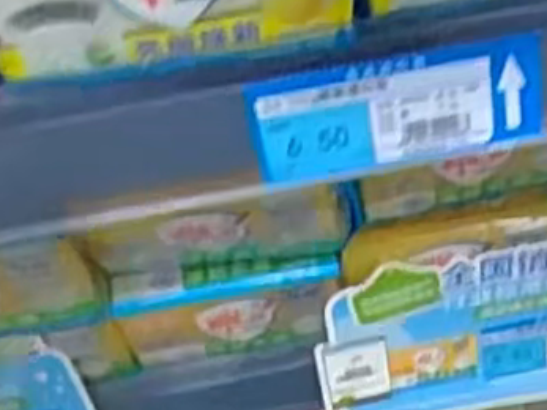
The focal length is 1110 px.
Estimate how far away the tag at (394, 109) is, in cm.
38.4
